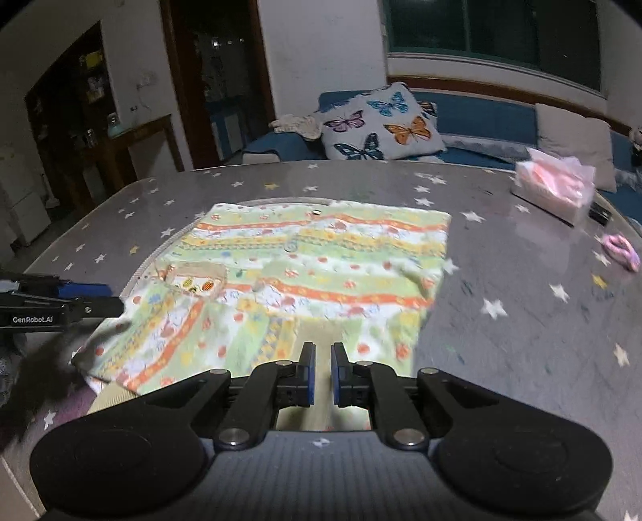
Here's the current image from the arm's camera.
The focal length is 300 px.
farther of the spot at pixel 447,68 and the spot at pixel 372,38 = spot at pixel 447,68
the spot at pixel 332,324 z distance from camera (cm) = 23
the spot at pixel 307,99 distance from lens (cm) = 177
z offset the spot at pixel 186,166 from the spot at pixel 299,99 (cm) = 56
